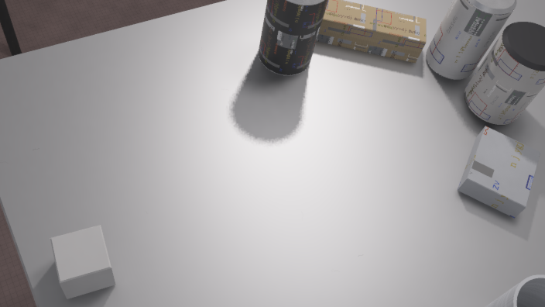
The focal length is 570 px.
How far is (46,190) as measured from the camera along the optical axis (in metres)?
0.57

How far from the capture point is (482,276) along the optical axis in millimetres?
591

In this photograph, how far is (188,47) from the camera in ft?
2.31

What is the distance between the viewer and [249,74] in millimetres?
694

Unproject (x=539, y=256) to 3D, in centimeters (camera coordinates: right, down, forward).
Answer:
(29.0, 11.2, 61.3)

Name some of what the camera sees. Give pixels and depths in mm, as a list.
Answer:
- block (82, 261): 496 mm
- can (514, 72): 631 mm
- box (500, 172): 633 mm

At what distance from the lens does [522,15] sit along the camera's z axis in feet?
2.72

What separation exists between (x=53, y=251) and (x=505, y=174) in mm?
472

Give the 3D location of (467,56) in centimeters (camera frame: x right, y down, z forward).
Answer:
(23.8, -11.9, 69.6)

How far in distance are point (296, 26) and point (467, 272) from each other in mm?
318

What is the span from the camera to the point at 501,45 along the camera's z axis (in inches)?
25.06

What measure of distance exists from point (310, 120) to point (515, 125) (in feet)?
0.86

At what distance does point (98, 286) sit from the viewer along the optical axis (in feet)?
1.71

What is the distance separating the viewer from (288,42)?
0.65m
